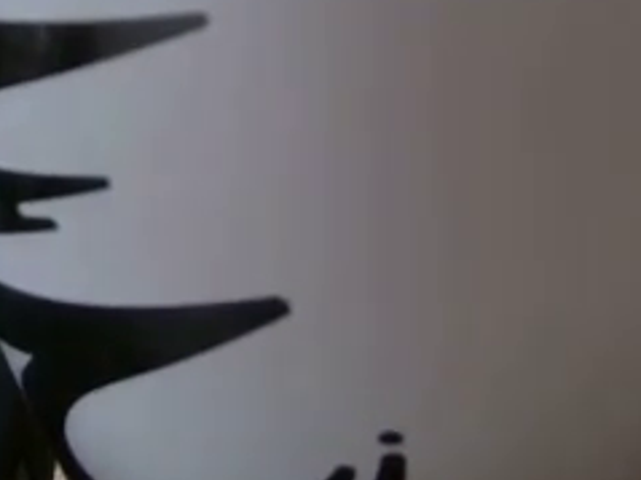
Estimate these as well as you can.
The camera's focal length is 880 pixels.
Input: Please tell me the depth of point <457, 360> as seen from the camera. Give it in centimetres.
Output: 6.4 cm
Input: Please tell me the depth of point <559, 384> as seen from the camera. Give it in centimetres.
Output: 6.7 cm
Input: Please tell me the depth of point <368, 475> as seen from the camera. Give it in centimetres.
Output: 7.0 cm
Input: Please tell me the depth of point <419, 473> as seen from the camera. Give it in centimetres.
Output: 7.0 cm
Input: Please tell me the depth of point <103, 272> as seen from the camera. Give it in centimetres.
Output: 6.2 cm
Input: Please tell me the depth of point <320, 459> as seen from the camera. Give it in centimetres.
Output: 6.9 cm
